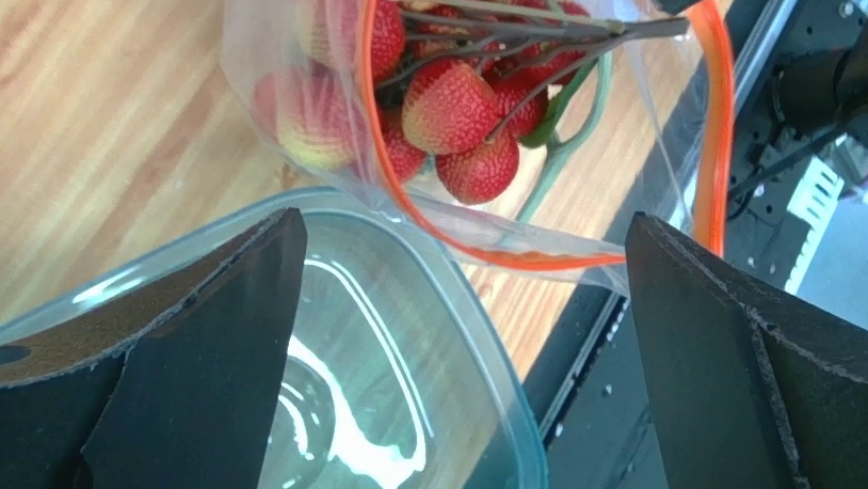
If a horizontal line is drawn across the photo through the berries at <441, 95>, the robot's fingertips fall below it.
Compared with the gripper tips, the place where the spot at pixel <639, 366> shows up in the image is lower.
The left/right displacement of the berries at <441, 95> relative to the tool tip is 0.4in to the left.
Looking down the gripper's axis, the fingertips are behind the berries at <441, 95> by 3.7in.
